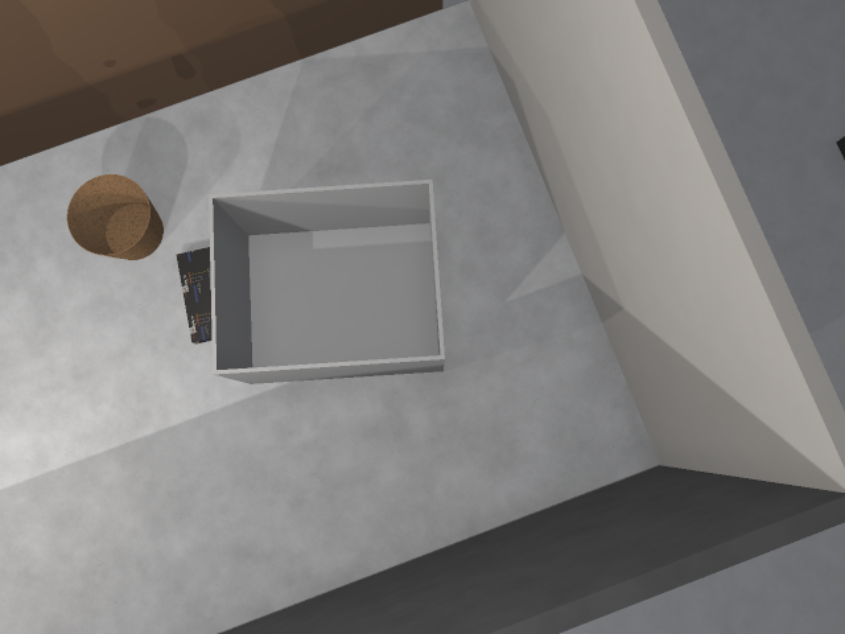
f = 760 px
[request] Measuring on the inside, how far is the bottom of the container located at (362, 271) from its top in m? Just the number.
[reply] 0.20
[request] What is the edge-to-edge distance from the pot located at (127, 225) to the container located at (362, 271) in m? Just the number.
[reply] 0.12
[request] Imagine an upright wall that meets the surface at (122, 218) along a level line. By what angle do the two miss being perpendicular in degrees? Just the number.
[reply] 1
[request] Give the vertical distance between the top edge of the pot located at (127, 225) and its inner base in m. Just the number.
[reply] 0.10
